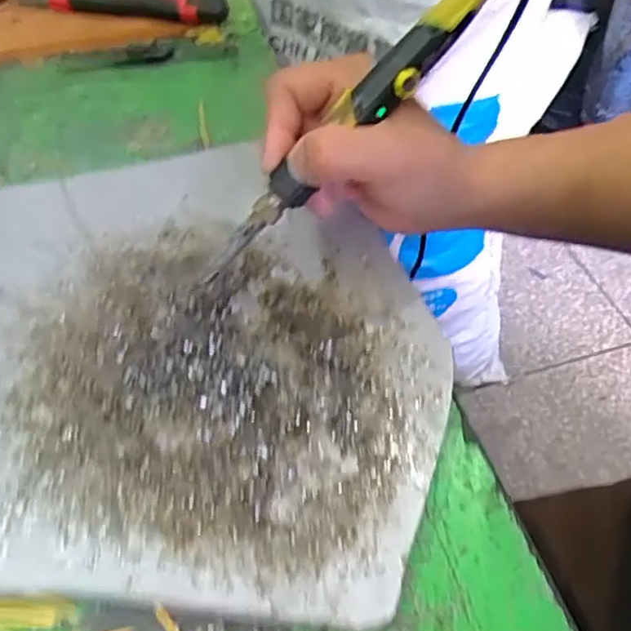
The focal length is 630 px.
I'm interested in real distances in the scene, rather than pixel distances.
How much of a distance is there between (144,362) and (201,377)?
0.091 ft

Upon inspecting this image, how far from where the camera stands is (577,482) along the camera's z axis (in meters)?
1.00

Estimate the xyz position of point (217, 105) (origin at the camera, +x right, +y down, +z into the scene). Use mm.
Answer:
(-68, -147, 444)

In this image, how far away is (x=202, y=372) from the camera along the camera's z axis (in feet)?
0.94

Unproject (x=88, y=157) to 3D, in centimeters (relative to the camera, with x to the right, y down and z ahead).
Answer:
(-14.3, -10.0, 40.6)

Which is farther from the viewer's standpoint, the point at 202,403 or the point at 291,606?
the point at 202,403

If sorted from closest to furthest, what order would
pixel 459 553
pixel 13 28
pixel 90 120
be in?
pixel 459 553 < pixel 90 120 < pixel 13 28

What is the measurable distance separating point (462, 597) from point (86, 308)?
21.2cm

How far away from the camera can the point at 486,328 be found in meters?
1.04

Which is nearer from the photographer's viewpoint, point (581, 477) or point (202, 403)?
point (202, 403)

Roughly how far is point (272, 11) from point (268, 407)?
499 millimetres

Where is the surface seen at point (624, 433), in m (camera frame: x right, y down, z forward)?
(0.529, 0.202, 1.058)

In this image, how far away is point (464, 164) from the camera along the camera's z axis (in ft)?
0.94

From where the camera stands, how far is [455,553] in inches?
9.68

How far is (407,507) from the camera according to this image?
245 mm

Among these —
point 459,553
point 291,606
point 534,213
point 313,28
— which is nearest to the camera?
point 291,606

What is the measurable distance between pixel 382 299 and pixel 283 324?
53 mm

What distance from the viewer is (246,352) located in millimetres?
290

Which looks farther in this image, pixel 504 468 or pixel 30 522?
pixel 504 468

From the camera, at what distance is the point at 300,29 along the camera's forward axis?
62.5cm

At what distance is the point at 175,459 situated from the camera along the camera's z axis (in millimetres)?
259

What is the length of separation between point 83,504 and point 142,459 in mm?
26

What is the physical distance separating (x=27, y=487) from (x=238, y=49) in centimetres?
35.6
